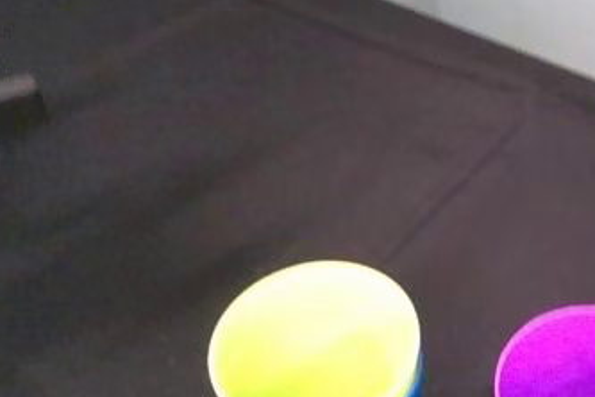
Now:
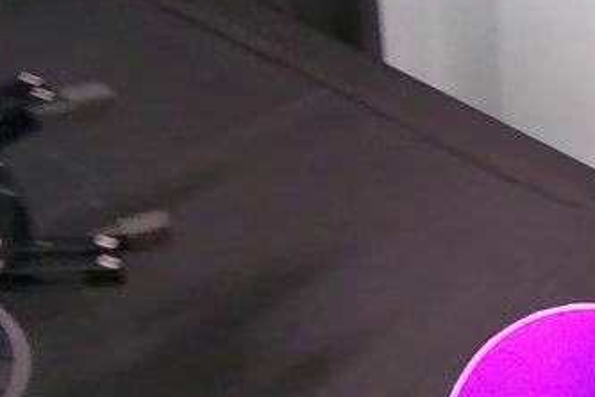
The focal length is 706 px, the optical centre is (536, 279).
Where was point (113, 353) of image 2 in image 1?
[7, 264]
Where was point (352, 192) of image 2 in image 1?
[271, 91]
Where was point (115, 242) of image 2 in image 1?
out of view
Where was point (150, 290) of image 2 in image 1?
[48, 200]
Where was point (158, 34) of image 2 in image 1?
out of view
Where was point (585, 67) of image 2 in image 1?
out of view
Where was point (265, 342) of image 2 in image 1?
[179, 242]
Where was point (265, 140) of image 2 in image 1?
[172, 47]
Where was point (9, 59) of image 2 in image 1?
out of view
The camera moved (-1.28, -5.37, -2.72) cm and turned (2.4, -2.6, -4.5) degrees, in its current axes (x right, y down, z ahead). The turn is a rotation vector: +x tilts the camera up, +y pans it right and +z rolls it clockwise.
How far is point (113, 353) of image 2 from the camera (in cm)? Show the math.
In image 1: (7, 264)
Lens distortion: too large to triangulate
Depth ≈ 38.8 cm
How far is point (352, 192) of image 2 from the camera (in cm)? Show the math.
In image 1: (271, 91)
Lens distortion: small
Corrected for the turn = (271, 91) rotated by (-2.4, 2.6, 4.5) degrees = (323, 107)
Parallax in y = 107 - 192 = -85 px
Pixels from centre = 107 - 279 = -172 px
Depth = (focal length * move down - pixels from centre * move ahead) / parallax = (706 * (-5.37) - (-172) * (-2.72)) / (-85) = (-3791.22 - 467.84) / (-85) = -4259.06 / (-85) = 50.1 cm
